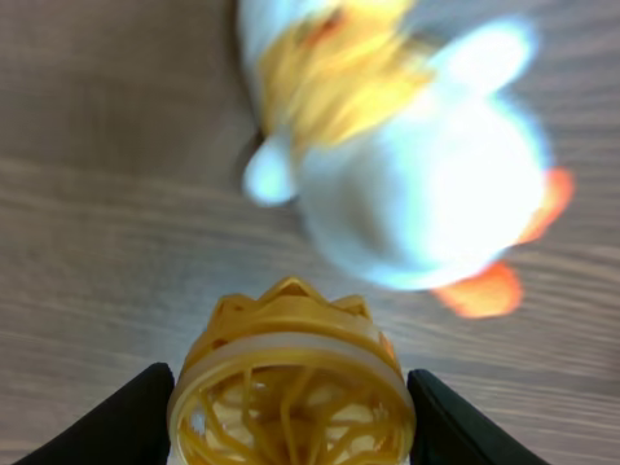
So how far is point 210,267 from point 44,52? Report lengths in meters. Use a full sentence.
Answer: The segment joining point 210,267 and point 44,52 has a length of 0.112 meters.
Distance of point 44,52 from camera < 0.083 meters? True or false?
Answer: False
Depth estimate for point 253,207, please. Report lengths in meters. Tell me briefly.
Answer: The image puts point 253,207 at a depth of 0.189 meters.
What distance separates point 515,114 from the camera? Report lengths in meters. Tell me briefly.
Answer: The camera sees point 515,114 at a depth of 0.182 meters.
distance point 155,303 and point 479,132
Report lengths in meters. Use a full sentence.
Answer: In the real scene, point 155,303 and point 479,132 are separated by 0.162 meters, point to point.
